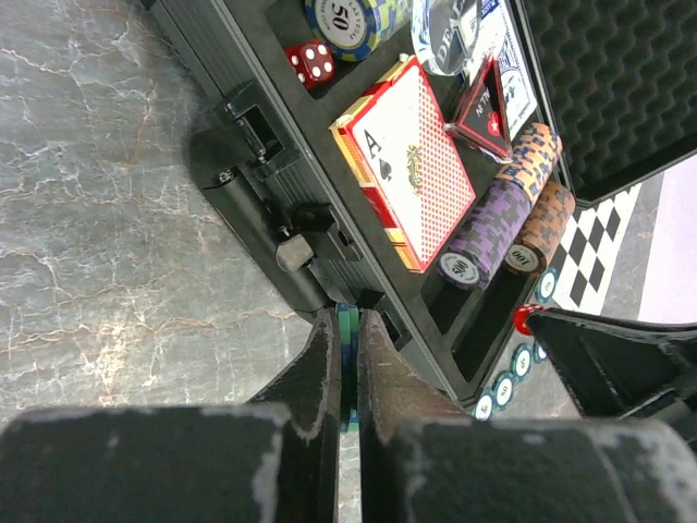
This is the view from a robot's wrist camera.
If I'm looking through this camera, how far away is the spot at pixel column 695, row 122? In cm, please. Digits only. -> 39.6
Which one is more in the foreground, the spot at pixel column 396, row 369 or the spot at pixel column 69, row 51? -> spot at pixel column 396, row 369
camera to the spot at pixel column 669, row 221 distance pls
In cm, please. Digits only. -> 72.7
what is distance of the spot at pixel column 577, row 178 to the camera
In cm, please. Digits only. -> 40.8
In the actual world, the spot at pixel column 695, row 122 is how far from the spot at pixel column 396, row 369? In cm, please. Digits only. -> 44.1
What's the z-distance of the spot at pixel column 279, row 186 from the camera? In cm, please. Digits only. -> 23.0
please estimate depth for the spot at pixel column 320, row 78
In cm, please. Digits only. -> 20.9
